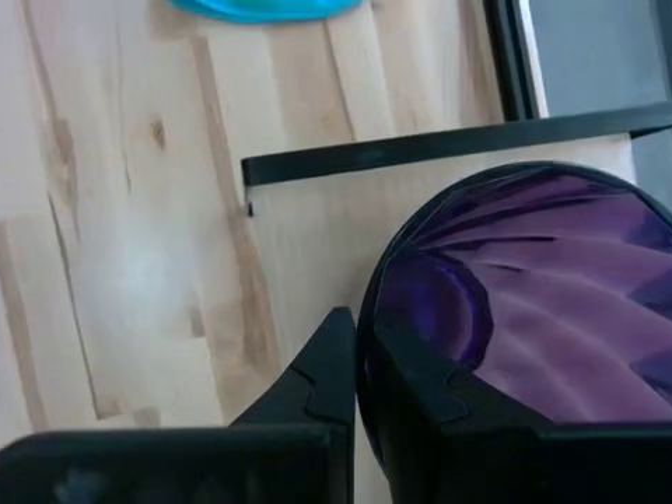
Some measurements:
Prompt: how far away is pixel [304, 97] from the camera in this shot
A. 35.8 cm B. 22.1 cm C. 8.4 cm D. 13.6 cm
Response: A

Prompt: Distance, pixel [660, 343] to the purple tumbler near [553, 293]?
A. 3.2 cm B. 6.6 cm
Response: A

Prompt: From where this photo was taken, how far away is the purple tumbler near [553, 293]?
A. 8.9 cm B. 13.4 cm
Response: B

Prompt: Between pixel [660, 343] and pixel [178, 160], which is further from where the shot was taken?
A. pixel [660, 343] B. pixel [178, 160]
Response: B

Prompt: How far apart are pixel [356, 66] and pixel [304, 97] in real space, point to point?
A. 8.2 cm B. 3.0 cm C. 5.0 cm
Response: C

Prompt: From the camera, how far is pixel [501, 178]?
A. 20.7 cm B. 12.7 cm C. 33.7 cm
Response: B

Prompt: Give me the range from the camera to pixel [206, 265].
A. 20.7 cm B. 12.5 cm C. 7.5 cm D. 34.4 cm
Response: D

